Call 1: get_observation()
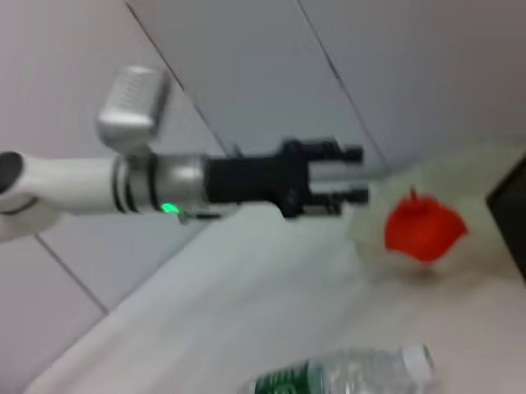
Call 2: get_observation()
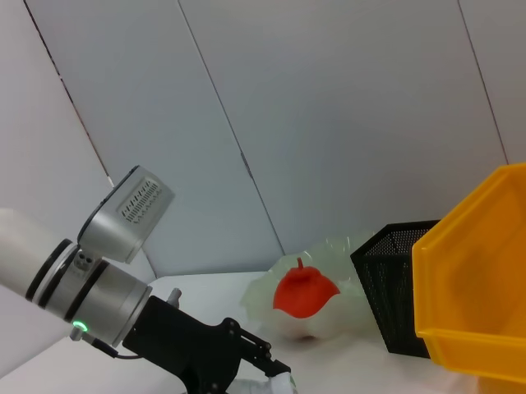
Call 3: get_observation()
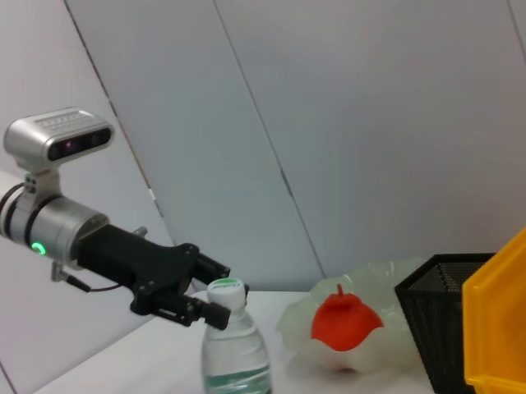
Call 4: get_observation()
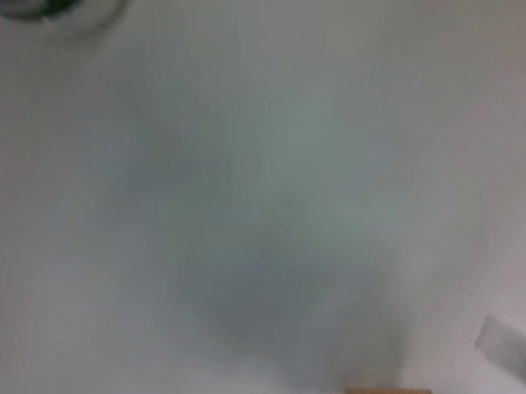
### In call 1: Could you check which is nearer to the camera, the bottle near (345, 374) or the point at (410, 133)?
The bottle near (345, 374), it seems.

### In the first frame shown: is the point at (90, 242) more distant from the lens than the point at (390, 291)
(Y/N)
Y

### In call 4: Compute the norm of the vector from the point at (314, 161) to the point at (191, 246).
About 2.5 inches, straight-line.

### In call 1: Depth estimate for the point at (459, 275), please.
The camera is 20.2 inches from the point at (459, 275).

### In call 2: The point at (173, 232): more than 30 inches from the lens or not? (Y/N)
Y

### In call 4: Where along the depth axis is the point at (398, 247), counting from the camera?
Approximately 8.0 inches.

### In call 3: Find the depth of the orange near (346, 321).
22.0 inches from the camera.

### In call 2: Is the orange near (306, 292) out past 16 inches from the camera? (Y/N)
Y

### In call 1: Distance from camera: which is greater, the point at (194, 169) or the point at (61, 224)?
It's the point at (61, 224).

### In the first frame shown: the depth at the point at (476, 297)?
18.7 inches or so.

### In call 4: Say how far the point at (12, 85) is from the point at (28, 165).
Looks like 1.3 inches.

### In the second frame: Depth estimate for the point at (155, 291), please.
Somewhere near 40.7 inches.

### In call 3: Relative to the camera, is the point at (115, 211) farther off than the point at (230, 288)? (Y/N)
Y

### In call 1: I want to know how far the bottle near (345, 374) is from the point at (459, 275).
Roughly 6.5 inches in a straight line.

